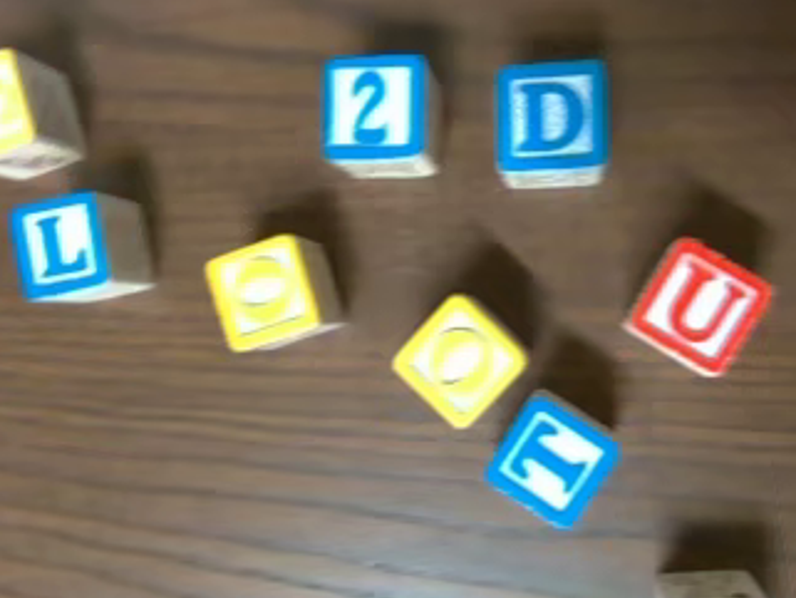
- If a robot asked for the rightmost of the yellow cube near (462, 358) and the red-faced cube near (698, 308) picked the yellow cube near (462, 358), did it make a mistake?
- Yes
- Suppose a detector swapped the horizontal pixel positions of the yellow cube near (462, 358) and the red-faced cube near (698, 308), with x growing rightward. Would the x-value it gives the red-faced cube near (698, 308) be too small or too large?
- Too small
